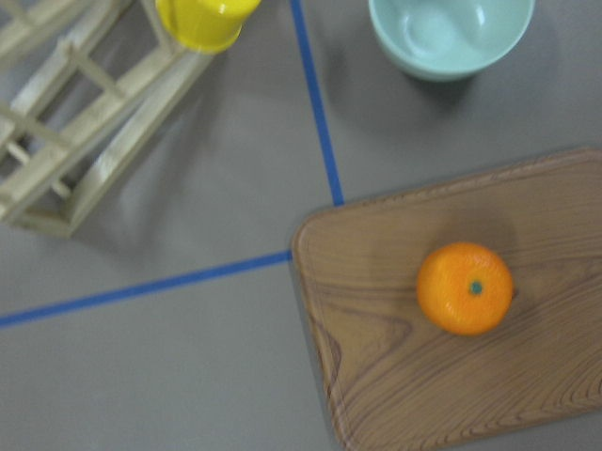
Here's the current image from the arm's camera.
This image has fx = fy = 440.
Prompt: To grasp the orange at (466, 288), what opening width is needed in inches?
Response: 2.8

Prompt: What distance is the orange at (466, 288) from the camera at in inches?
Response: 13.0

